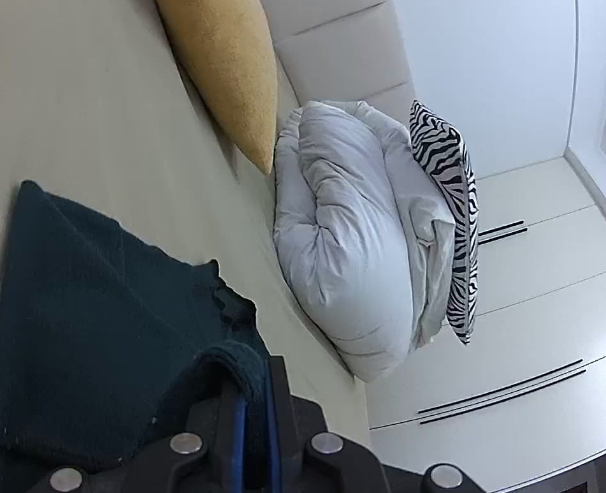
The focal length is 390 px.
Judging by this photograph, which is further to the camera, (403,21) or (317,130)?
(403,21)

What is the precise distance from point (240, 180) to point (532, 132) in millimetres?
2379

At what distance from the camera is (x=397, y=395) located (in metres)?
1.923

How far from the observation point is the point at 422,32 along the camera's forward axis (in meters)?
1.701

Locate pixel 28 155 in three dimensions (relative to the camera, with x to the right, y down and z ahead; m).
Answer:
(-0.169, -0.060, 0.195)

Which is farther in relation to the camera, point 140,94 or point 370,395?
point 370,395

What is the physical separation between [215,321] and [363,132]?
2.043 ft

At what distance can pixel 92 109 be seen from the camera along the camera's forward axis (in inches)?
10.76

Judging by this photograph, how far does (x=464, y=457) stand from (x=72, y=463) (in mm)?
1992

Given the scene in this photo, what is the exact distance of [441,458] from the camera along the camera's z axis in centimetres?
167.5

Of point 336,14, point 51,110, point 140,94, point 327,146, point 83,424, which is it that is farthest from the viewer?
point 336,14

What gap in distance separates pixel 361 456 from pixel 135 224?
11.09 inches

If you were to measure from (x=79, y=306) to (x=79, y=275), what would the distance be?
2.0cm

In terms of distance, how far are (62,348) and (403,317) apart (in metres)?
0.769

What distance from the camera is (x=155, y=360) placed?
264mm

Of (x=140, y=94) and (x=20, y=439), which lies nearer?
(x=20, y=439)

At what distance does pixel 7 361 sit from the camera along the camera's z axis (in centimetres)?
13.8

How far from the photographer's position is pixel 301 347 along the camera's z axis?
27.38 inches

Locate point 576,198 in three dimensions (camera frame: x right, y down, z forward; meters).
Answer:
(1.885, -0.343, 2.173)

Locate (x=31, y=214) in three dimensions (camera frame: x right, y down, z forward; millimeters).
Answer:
(-151, -20, 180)

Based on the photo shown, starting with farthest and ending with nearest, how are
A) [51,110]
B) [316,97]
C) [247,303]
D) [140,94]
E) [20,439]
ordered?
[316,97], [247,303], [140,94], [51,110], [20,439]

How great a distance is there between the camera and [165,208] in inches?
14.18

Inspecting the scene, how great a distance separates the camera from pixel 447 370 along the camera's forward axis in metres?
1.914
